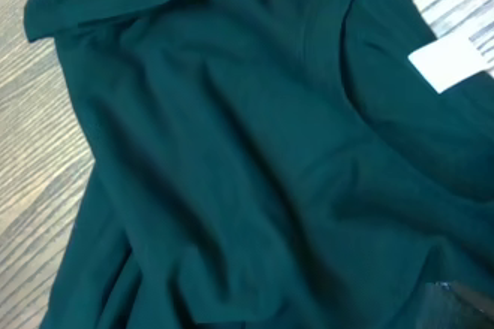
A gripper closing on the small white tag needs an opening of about 3.3 centimeters.
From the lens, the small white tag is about 28.7 centimeters away.
